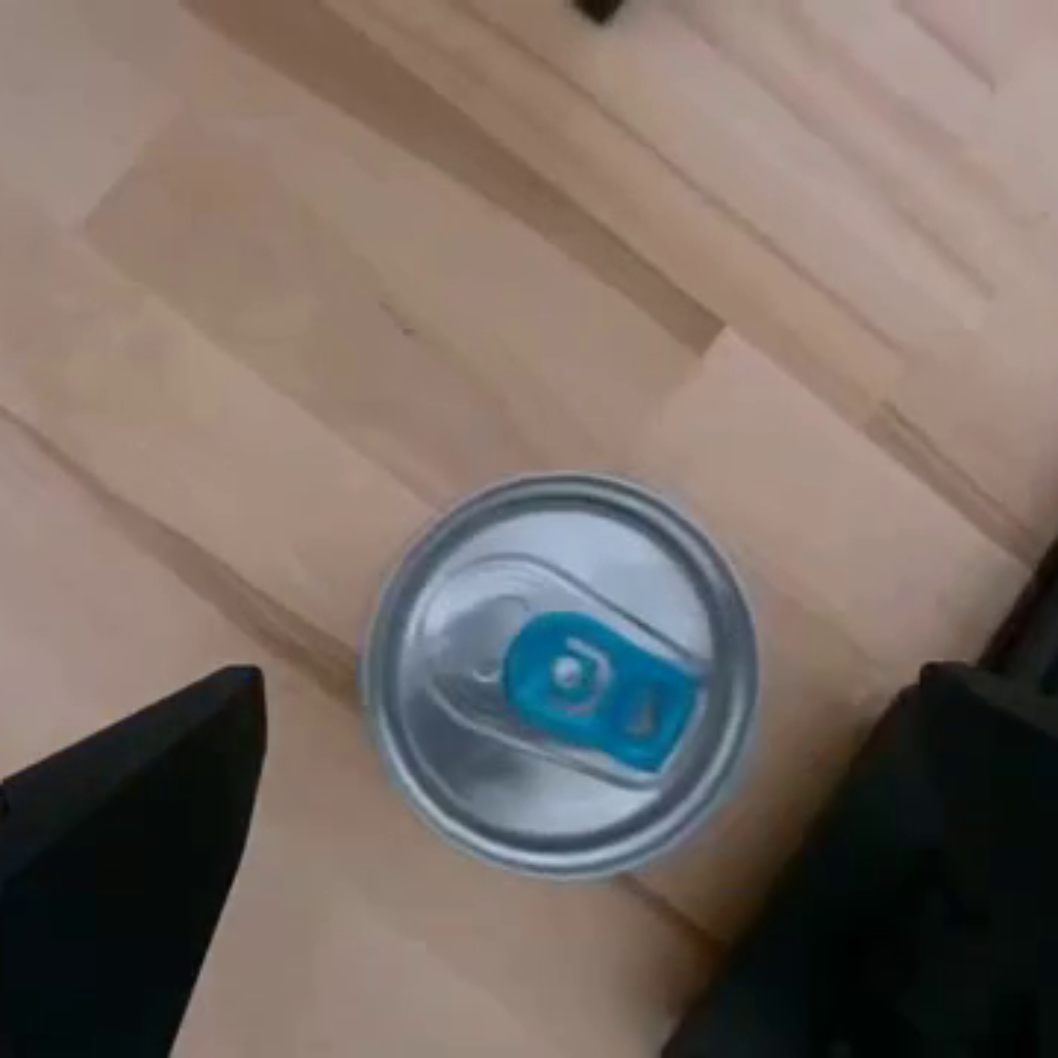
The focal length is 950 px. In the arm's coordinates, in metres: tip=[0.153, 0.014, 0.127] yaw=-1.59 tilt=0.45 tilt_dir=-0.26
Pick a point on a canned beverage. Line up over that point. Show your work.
Canned beverage: pixel (562, 662)
Going straight down, the gripper lands at: (491, 645)
Gap right in the picture ≈ 0.019 m
Gap up in the picture ≈ -0.005 m
Picture right, in the arm's axes = (cos(yaw), sin(yaw)) = (cos(-1.59), sin(-1.59)) = (-0.019, -1.000)
Picture up, in the arm's axes = (-sin(yaw), cos(yaw)) = (1.000, -0.019)
Move = gap right * picture right + gap up * picture up = 0.019 * (-0.019, -1.000) + (-0.005) * (1.000, -0.019) = (-0.005, -0.019) m
New position = tip + move = (0.153, 0.014) + (-0.005, -0.019) = (0.148, -0.005) m
Distance to move = sqrt((-0.005)^2 + (-0.019)^2) = 0.01965 m
Lined up already (within 0.02 m)? 0.01965 < 0.02, so yes
